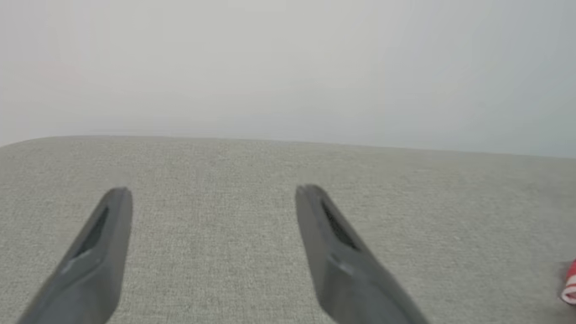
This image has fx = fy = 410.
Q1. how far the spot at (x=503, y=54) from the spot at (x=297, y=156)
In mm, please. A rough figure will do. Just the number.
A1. 400

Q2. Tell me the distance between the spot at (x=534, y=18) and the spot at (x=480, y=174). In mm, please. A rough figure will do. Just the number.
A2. 331

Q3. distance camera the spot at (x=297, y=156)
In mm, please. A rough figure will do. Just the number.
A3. 444

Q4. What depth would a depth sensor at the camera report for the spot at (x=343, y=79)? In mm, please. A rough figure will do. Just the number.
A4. 629

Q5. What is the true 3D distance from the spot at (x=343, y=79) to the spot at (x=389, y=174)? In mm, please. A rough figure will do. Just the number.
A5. 243

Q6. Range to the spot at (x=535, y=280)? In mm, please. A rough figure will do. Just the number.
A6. 315

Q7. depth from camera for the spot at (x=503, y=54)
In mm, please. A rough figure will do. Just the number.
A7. 653

